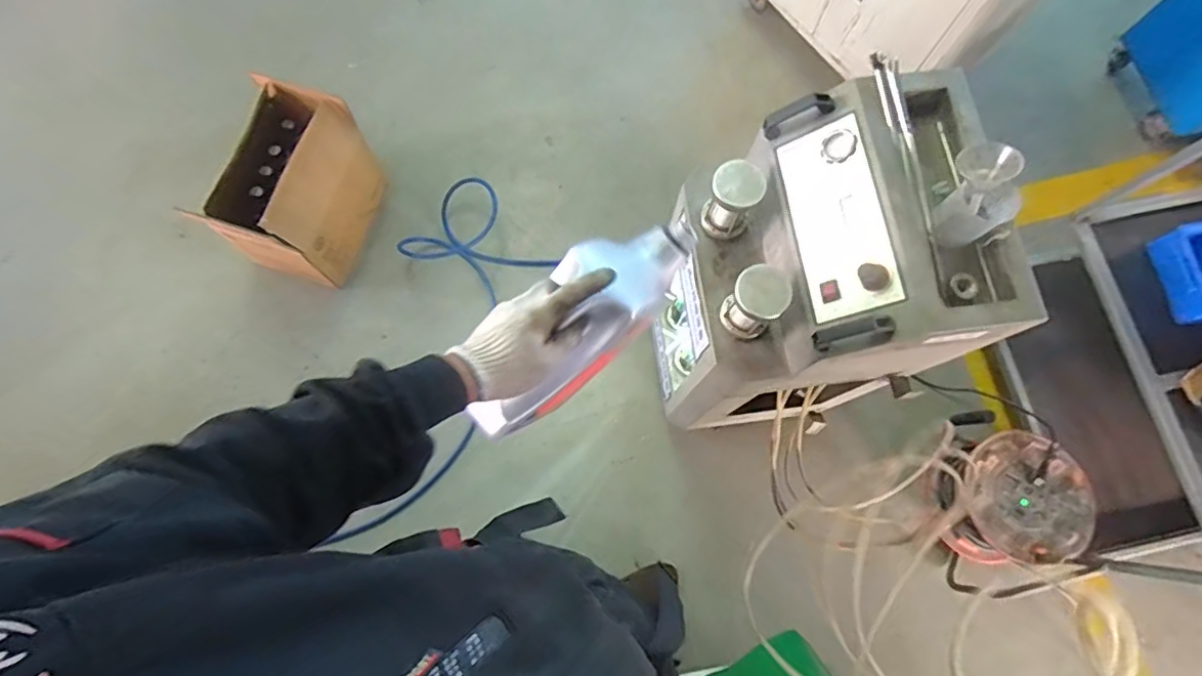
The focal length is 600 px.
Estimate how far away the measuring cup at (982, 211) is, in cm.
82.5
